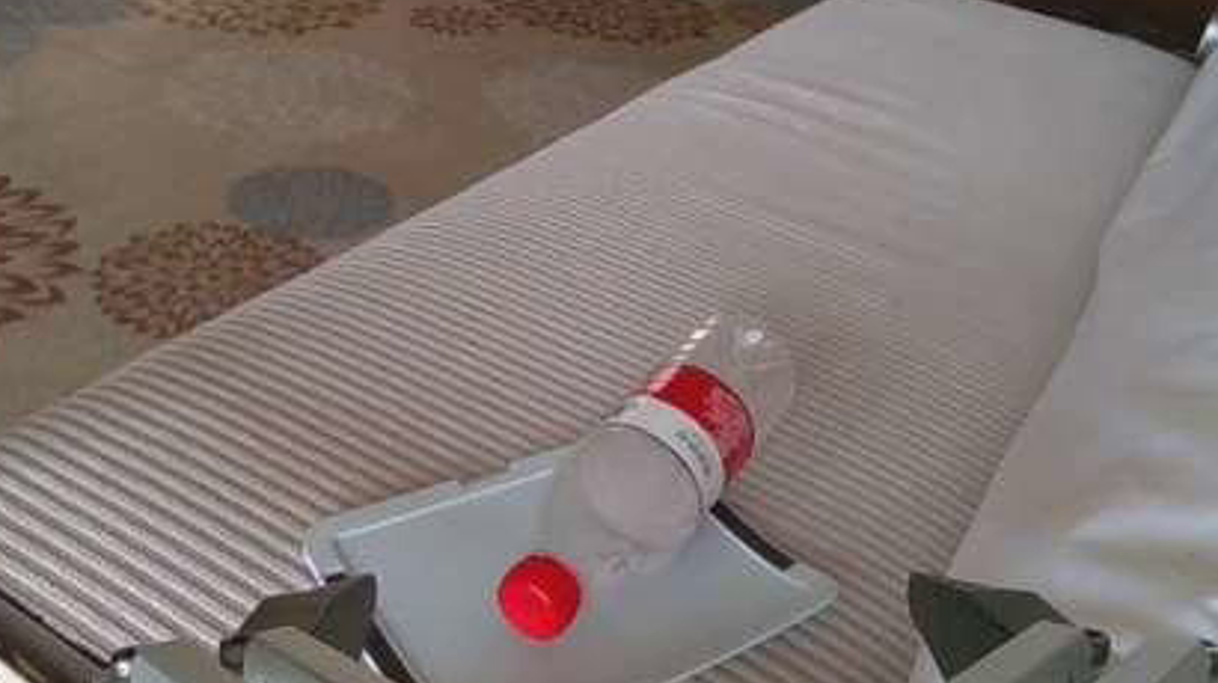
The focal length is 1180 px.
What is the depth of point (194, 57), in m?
2.131
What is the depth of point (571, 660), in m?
0.474
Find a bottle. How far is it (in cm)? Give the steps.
Position in the image: (646, 476)
Edges: (595, 430), (694, 529)
Apparent size = sqrt((694 - 595)^2 + (529 - 430)^2) = 140 px
True size: about 6.1 cm
Distance = focal length * true size / apparent size = 1180 * 6.1 / 140 = 51.4 cm
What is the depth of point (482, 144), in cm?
199.9
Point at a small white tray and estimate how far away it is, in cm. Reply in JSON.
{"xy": [441, 544], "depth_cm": 52.6}
